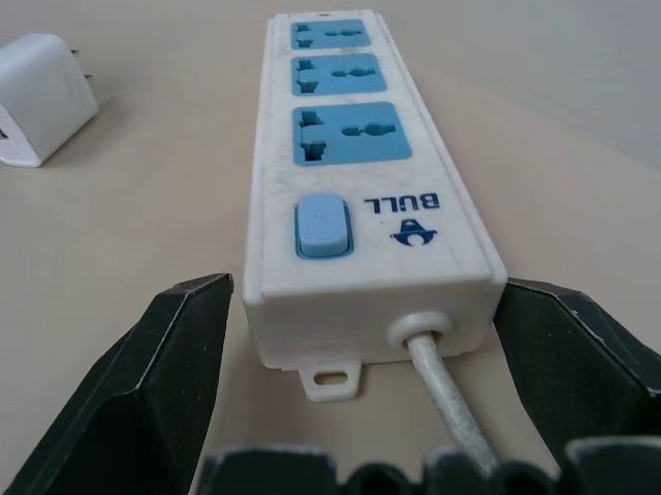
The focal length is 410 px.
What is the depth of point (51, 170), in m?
0.173
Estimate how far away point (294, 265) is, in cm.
8.5
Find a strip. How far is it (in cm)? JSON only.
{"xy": [356, 170], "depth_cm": 10.6}
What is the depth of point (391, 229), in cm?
9.2
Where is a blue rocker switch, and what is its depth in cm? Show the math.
Position in the image: (322, 224)
Edge pixels: (295, 225), (349, 225)
Apparent size = 349 − 295 = 54 px
True size ≈ 1.2 cm
Distance from the camera = focal length × true size / apparent size = 410 × 1.2 / 54 = 9.1 cm
